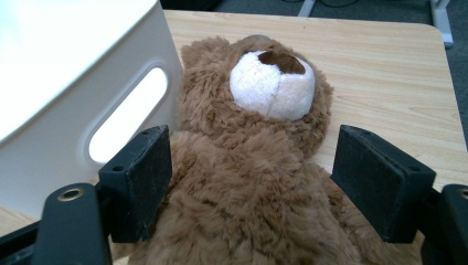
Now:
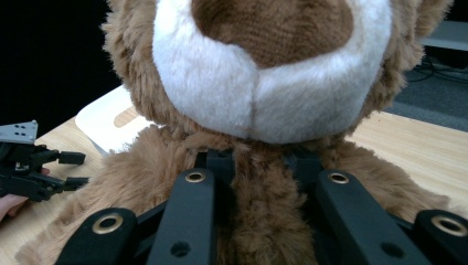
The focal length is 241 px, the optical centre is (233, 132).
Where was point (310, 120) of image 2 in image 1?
moved
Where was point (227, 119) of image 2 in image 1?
moved
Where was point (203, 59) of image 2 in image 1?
moved
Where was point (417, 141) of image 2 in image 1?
[347, 42]
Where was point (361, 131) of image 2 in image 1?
[285, 43]
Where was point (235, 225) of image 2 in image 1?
moved
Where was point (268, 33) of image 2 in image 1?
moved
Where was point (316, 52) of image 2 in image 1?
moved
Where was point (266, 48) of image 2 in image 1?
moved
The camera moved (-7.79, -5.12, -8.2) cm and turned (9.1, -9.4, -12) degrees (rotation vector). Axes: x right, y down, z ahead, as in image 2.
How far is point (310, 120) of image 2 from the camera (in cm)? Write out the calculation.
Match in image 1: it moved, so can't triangulate
Estimated depth ≈ 7.2 cm
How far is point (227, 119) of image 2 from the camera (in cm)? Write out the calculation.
Match in image 1: it moved, so can't triangulate
Estimated depth ≈ 7.7 cm
